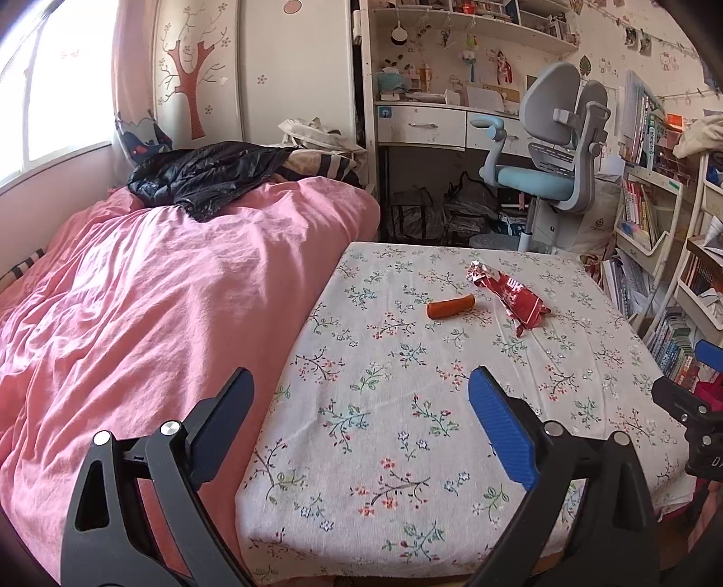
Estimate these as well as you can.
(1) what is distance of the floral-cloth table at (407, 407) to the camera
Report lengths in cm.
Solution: Its depth is about 24 centimeters.
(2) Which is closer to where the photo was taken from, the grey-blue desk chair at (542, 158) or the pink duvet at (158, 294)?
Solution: The pink duvet, by the look of it.
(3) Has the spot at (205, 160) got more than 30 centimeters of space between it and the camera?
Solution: yep
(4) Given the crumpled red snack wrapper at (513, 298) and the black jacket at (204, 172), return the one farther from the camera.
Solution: I'd go with the black jacket.
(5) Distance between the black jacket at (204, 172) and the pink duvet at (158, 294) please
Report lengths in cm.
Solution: I get 64 centimeters.
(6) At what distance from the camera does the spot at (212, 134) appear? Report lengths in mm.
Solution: Maybe 1132 millimeters.
